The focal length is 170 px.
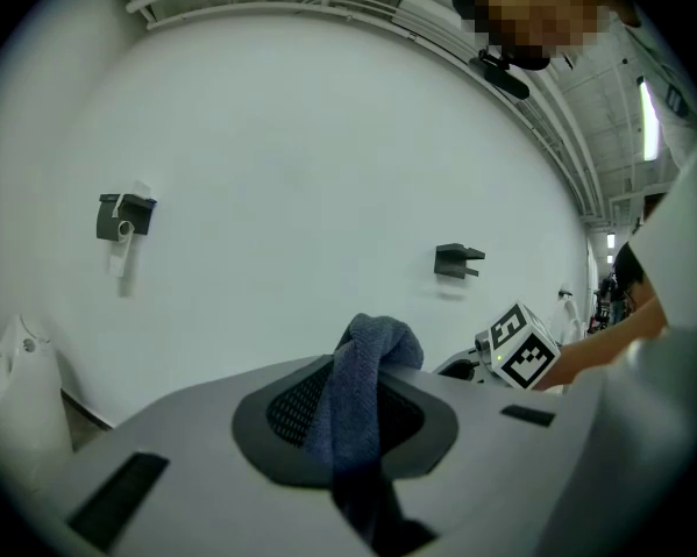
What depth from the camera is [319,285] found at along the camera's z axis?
48.5 cm

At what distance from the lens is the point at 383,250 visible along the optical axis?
536mm

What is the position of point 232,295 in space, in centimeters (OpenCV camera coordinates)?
(-31.3, 4.9, 41.8)

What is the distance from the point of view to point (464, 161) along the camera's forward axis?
2.118 feet

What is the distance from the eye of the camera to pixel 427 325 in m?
0.596

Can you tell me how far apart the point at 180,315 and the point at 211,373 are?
0.193 m

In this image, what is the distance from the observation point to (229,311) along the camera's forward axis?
1.368 feet

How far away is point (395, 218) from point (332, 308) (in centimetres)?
34.9

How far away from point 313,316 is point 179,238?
1.473 feet

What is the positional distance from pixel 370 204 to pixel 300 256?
269mm

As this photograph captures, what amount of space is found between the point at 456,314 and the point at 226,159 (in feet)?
3.166

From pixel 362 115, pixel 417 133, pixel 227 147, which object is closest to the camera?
pixel 227 147

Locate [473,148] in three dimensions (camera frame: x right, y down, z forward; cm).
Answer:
(65.0, -66.1, 66.9)

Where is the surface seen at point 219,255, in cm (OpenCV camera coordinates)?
(-34.8, -6.1, 40.4)

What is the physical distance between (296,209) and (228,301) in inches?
12.46

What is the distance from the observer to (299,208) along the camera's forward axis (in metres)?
0.460

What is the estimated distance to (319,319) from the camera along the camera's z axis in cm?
48.7

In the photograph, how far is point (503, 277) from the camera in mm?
731

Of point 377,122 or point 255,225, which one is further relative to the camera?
point 377,122

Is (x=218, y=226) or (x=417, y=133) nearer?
(x=218, y=226)

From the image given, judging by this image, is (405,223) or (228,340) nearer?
(228,340)

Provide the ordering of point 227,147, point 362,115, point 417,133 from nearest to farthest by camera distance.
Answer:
point 227,147 → point 362,115 → point 417,133

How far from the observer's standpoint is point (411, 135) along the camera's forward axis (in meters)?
0.559
